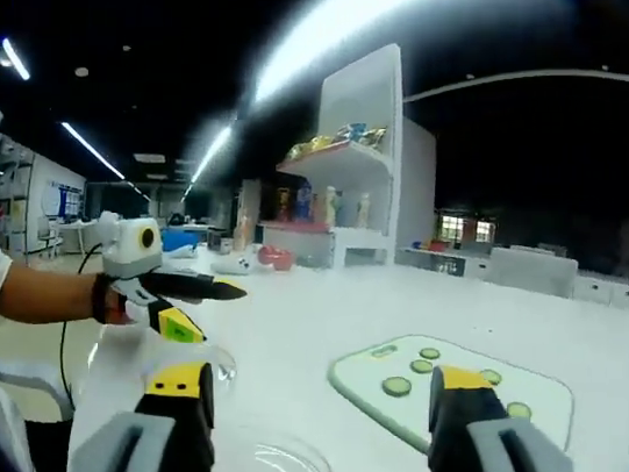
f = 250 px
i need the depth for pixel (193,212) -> The depth is 6.097 metres.
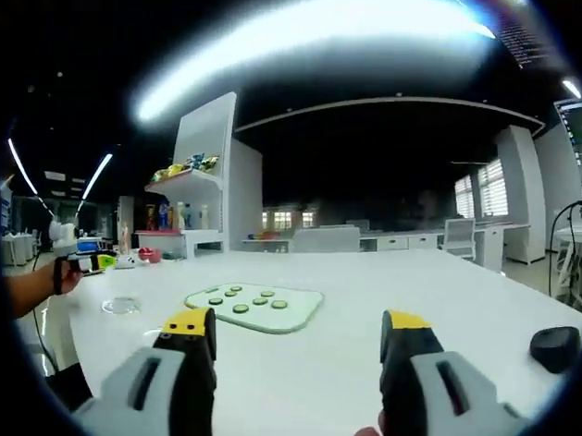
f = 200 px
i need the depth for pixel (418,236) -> The depth is 2.018 metres.
